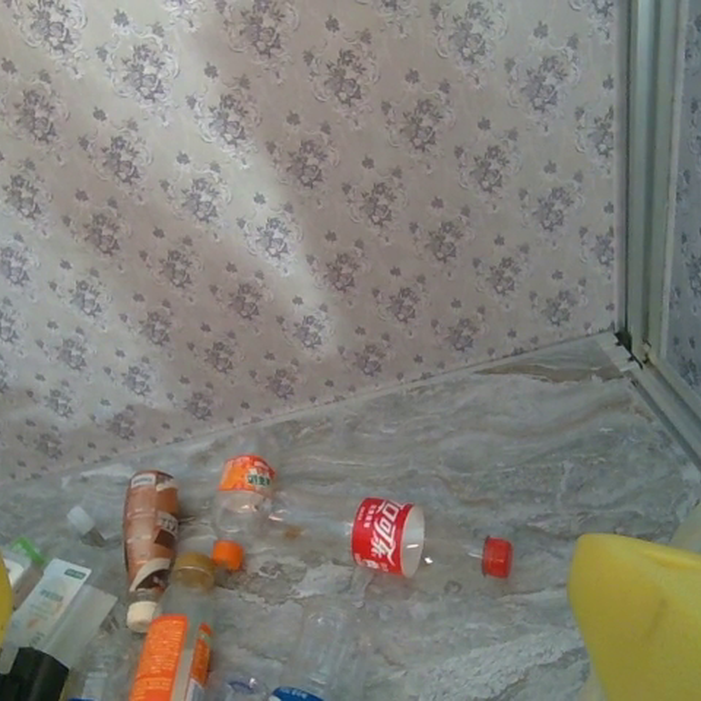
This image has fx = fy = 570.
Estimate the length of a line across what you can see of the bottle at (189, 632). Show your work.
True size ≈ 5.4 cm
Edges: (152, 623), (211, 638)
Size in pixels = √((211 - 152)² + (638 - 623)²) = 61 px
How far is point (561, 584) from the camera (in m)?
0.46
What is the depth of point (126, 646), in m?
0.55
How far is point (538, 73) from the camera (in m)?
0.52
